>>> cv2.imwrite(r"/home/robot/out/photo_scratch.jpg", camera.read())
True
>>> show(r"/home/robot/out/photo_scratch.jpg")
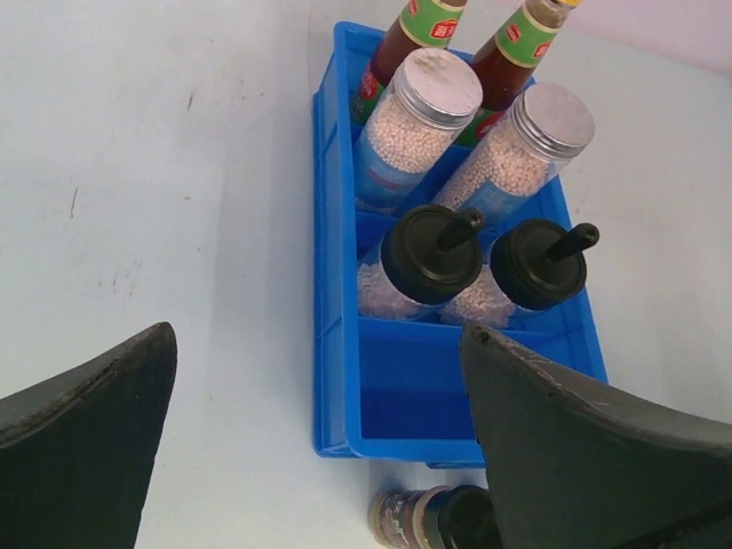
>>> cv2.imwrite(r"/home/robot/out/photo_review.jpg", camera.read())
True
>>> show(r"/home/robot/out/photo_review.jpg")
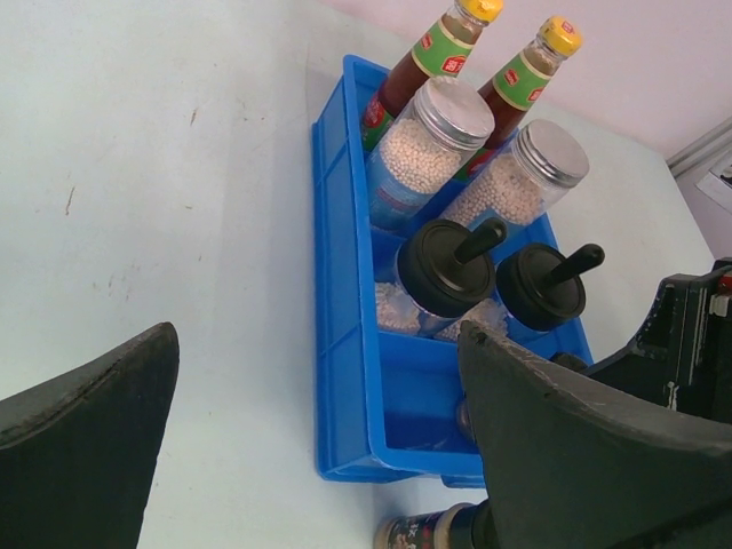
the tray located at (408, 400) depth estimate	38.4 centimetres
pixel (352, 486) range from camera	33.5 centimetres
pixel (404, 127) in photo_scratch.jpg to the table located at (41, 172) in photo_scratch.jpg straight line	27.3 centimetres
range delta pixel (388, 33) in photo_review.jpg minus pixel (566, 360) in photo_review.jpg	32.3 centimetres
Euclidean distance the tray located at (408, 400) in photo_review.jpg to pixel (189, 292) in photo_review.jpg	18.5 centimetres
